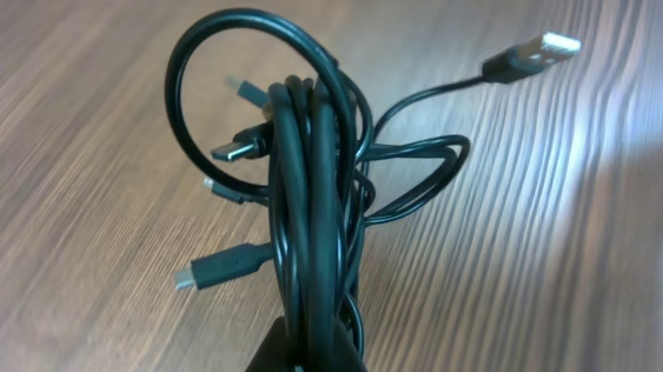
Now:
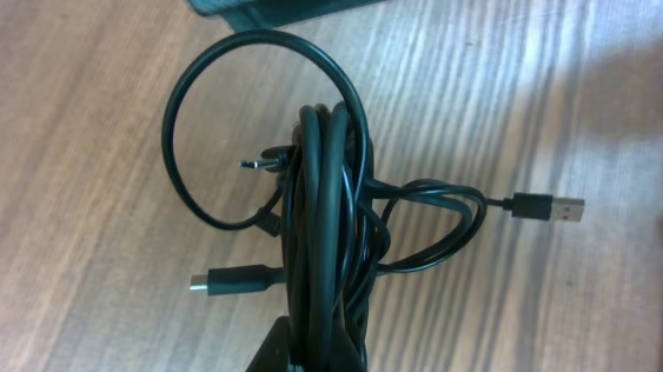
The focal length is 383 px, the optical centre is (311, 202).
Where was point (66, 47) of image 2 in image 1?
[201, 109]
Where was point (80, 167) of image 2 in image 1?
[203, 201]
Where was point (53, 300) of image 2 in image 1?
[171, 307]
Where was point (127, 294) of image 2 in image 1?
[232, 309]
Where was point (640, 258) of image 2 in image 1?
out of view
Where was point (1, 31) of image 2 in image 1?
[155, 95]
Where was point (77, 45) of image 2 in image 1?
[209, 108]
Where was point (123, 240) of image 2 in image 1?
hidden
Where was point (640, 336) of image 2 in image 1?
out of view
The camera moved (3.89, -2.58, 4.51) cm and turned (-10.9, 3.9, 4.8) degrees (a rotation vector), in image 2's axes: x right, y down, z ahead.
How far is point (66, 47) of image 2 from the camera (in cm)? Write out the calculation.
Same point in image 1: (201, 109)
Lens distortion: small
Corrected for the turn = (201, 109) rotated by (10.9, -3.9, -4.8) degrees = (152, 36)
Shift in x = 152 - 66 = 86 px
Pixels from centre = 152 - 311 = -159 px
Depth = (focal length × move right - pixels from centre × move ahead) / shift = (383 × 3.89 - (-159) × 4.51) / 86 = (1489.87 - (-717.09)) / 86 = 2206.96 / 86 = 25.7 cm
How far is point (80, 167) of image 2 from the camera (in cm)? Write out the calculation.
Same point in image 1: (203, 201)
Lens distortion: small
Corrected for the turn = (203, 201) rotated by (10.9, -3.9, -4.8) degrees = (169, 137)
Shift in x = 169 - 80 = 89 px
Pixels from centre = 169 - 311 = -142 px
Depth = (focal length × move right - pixels from centre × move ahead) / shift = (383 × 3.89 - (-142) × 4.51) / 89 = (1489.87 - (-640.42)) / 89 = 2130.29 / 89 = 23.9 cm
